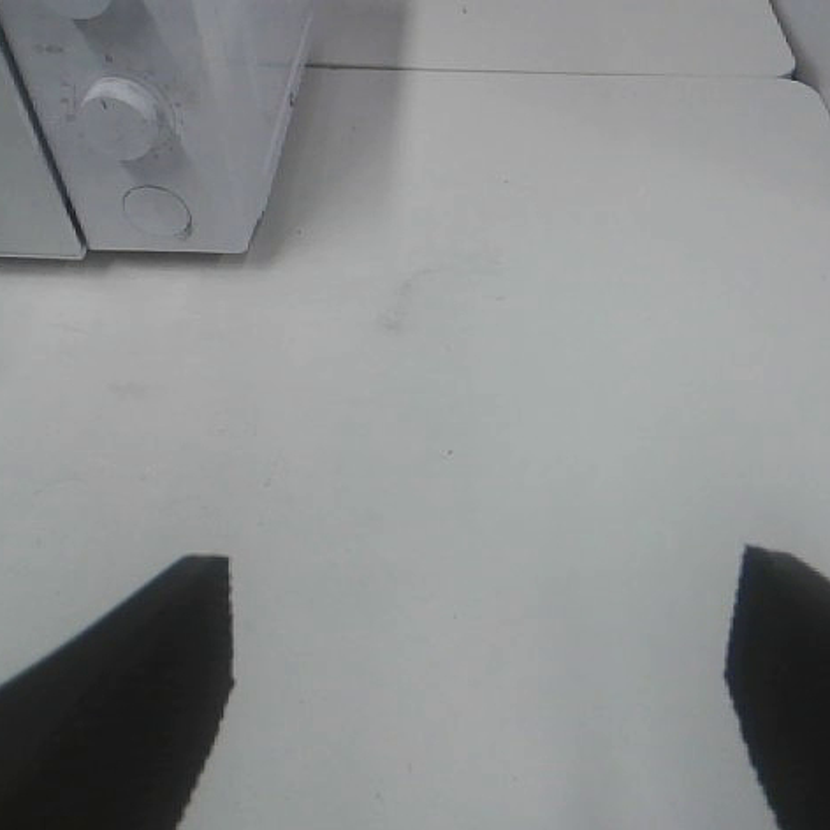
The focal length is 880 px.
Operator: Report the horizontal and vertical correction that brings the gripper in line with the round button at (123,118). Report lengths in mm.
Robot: 168 millimetres to the left, 41 millimetres up
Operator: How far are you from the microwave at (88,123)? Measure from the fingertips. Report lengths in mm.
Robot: ~405 millimetres
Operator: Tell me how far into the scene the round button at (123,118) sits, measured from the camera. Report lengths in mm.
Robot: ~434 millimetres
